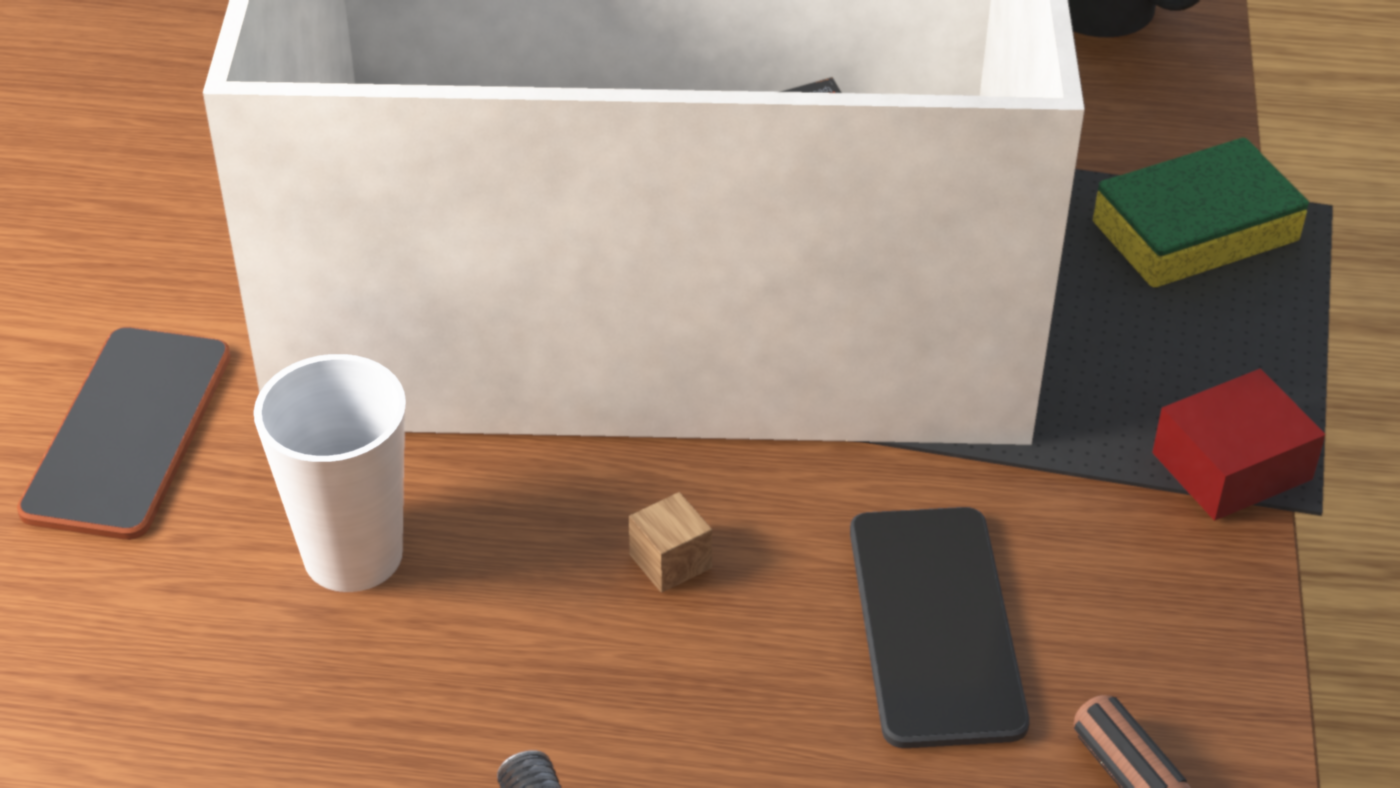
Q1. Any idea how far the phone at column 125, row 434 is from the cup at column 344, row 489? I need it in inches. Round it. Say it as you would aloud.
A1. seven inches

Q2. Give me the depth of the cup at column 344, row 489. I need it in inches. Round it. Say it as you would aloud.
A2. forty-one inches

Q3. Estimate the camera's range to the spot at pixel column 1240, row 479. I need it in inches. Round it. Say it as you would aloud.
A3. forty-four inches

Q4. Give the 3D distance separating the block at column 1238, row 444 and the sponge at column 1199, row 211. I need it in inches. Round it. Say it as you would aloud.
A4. seven inches

